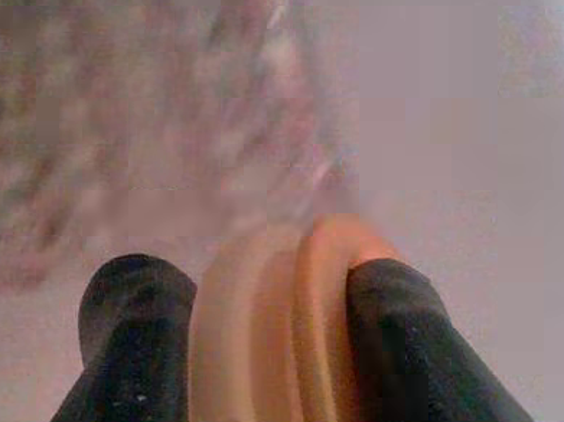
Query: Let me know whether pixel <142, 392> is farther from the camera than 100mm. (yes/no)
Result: No
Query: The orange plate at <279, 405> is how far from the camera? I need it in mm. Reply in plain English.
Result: Looks like 66mm.
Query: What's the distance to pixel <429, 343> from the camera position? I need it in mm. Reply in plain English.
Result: 67mm from the camera.
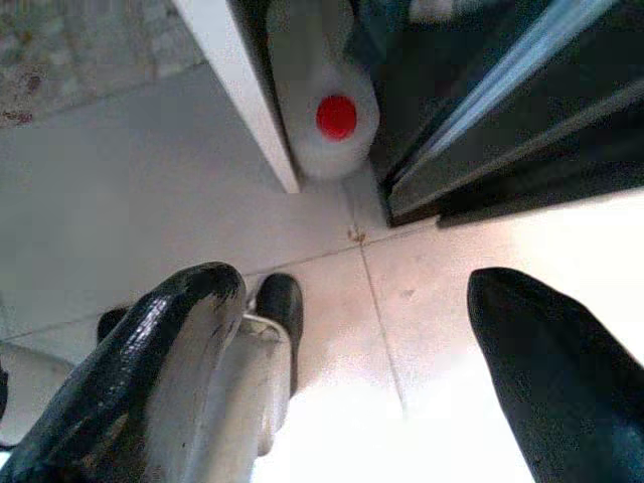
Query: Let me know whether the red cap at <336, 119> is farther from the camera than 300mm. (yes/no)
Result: Yes
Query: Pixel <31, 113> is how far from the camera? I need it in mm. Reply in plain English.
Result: Looks like 664mm.
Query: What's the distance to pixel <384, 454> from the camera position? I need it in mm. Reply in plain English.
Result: 619mm from the camera.
